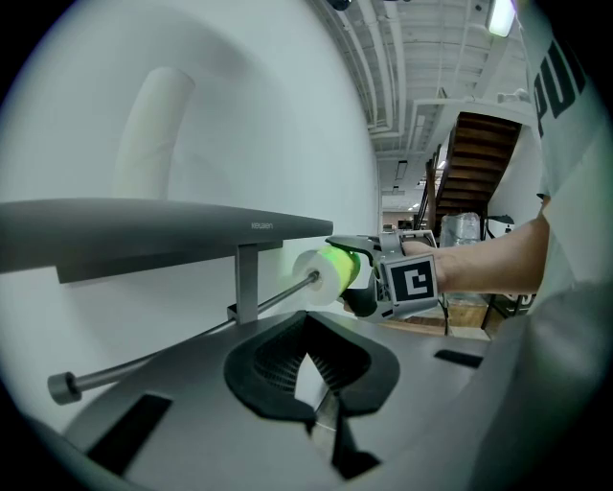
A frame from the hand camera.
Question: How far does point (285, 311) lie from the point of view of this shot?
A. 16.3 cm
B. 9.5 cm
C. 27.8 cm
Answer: C.

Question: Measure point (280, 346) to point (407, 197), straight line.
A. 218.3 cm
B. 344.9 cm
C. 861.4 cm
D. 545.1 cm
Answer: D.

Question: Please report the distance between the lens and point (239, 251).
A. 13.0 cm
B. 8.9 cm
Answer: B.

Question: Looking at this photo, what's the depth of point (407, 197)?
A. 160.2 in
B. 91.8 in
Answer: A.

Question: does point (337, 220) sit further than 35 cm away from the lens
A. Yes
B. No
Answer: A.

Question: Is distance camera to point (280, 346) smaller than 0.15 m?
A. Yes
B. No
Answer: A.

